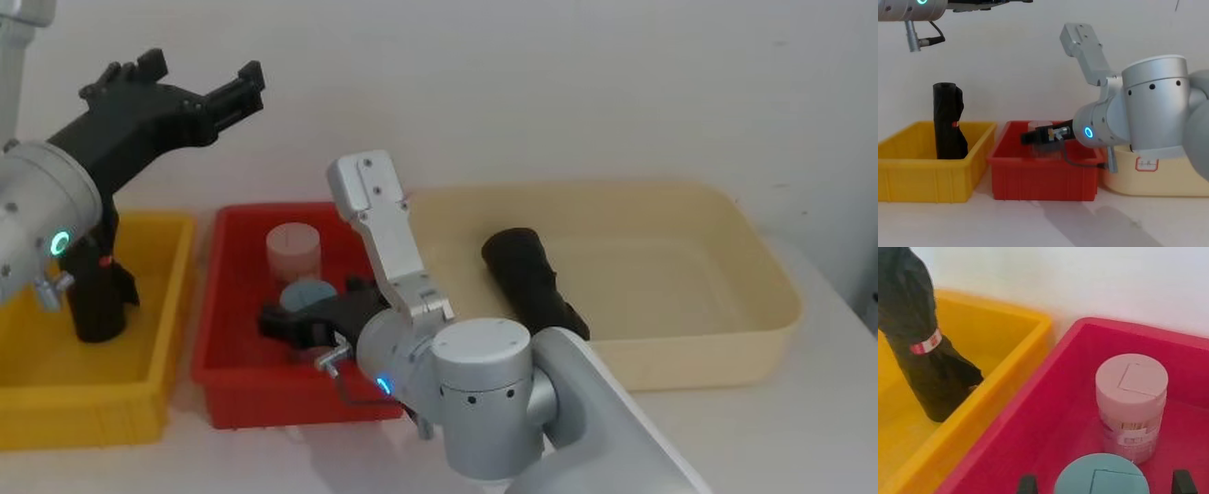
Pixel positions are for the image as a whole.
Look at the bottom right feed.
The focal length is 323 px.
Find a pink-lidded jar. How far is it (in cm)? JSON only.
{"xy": [1131, 406], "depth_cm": 20.6}
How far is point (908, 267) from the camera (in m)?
0.203
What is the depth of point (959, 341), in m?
0.356
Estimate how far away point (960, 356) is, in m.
0.279
